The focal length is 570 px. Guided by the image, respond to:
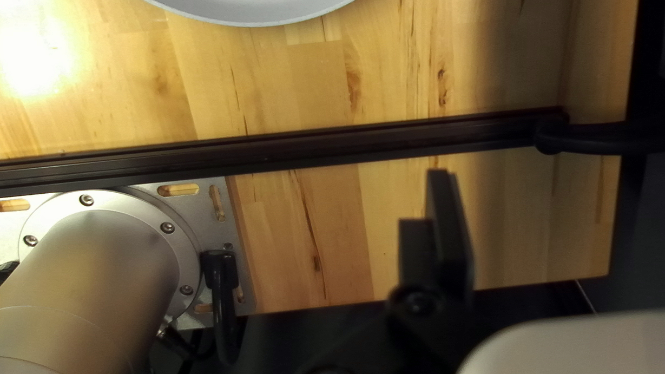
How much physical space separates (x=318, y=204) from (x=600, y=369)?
35.4 cm

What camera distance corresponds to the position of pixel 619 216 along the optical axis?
1.474 feet

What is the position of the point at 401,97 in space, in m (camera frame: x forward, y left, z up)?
(0.383, -0.047, 0.060)

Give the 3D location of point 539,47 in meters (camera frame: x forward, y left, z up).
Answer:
(0.366, -0.135, 0.091)

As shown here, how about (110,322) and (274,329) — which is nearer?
(110,322)

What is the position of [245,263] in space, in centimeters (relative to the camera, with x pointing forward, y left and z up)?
(44.3, 6.6, -5.8)

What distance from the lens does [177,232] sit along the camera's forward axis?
0.42 meters

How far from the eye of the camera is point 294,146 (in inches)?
15.35

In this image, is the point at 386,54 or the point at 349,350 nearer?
the point at 349,350

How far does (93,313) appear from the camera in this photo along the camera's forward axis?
1.068 ft

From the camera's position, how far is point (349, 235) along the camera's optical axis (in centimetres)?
43.0

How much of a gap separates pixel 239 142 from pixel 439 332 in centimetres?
31.7

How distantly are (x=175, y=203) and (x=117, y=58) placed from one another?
10.5 centimetres

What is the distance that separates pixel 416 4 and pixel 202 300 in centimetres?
27.2

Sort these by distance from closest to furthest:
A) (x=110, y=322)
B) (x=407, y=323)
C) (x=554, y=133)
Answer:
1. (x=407, y=323)
2. (x=110, y=322)
3. (x=554, y=133)

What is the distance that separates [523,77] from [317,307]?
0.778 ft

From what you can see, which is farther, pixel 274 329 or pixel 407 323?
pixel 274 329

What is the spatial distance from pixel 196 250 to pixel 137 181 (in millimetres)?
68

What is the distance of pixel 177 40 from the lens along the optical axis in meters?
0.37

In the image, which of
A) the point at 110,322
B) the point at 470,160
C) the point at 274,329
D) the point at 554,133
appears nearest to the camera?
the point at 110,322

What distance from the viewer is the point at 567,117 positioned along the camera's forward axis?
377 mm

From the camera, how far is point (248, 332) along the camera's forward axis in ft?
1.72

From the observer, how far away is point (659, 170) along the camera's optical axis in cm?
46.9
